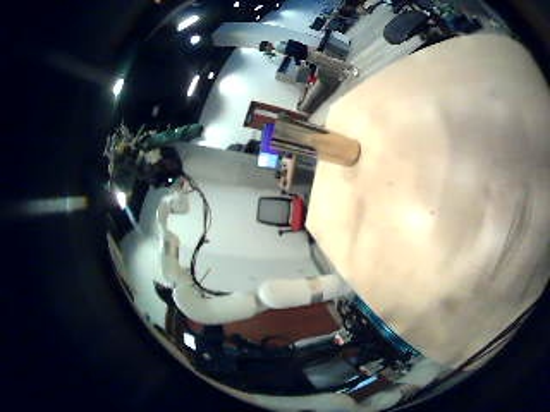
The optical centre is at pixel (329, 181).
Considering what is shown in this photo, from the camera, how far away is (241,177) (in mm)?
2095

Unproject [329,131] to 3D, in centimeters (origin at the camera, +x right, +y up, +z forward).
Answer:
(-0.4, 15.7, 38.7)

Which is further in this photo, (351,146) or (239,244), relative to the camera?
(239,244)

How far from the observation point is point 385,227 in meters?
0.292

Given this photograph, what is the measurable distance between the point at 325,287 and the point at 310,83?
385.4 centimetres

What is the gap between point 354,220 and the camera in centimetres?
39.9

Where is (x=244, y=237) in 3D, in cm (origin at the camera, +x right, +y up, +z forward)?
(-135.9, -89.9, 171.5)

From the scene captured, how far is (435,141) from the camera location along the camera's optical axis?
0.211 m

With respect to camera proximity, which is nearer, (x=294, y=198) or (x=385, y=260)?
(x=385, y=260)

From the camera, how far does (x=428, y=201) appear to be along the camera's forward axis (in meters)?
0.213

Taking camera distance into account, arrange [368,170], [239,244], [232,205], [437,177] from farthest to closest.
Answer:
1. [232,205]
2. [239,244]
3. [368,170]
4. [437,177]

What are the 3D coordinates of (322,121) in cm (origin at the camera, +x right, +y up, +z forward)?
(-18.3, 138.2, 278.0)

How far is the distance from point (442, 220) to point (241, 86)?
15.518 ft

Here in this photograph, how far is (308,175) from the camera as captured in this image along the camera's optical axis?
2.632m

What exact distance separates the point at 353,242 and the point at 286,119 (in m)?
0.420

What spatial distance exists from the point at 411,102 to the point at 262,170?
8.211 feet

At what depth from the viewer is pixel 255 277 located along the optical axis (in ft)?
4.493

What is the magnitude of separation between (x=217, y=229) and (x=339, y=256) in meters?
2.151

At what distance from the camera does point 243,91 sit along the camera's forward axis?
9.108 ft

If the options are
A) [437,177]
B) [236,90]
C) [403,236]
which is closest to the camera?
[437,177]

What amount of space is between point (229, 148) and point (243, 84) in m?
2.072

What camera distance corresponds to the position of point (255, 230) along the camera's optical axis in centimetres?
189.0

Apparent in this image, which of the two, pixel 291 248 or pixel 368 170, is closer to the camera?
pixel 368 170
